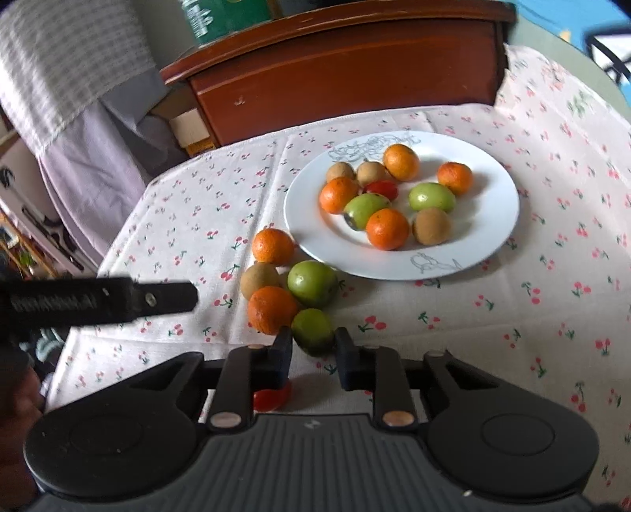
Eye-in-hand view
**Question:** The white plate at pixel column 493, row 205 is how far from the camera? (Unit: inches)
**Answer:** Seen from the camera, the white plate at pixel column 493, row 205 lies at a depth of 7.7 in.

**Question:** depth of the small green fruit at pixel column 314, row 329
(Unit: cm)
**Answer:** The estimated depth of the small green fruit at pixel column 314, row 329 from the camera is 14.2 cm.

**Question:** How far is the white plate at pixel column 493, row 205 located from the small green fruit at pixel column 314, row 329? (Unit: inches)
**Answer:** The distance separating the white plate at pixel column 493, row 205 and the small green fruit at pixel column 314, row 329 is roughly 6.8 in.

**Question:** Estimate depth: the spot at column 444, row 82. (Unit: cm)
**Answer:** In this image, the depth of the spot at column 444, row 82 is roughly 30.8 cm.

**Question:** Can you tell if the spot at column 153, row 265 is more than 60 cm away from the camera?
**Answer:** no

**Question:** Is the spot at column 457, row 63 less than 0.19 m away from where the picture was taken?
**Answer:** no

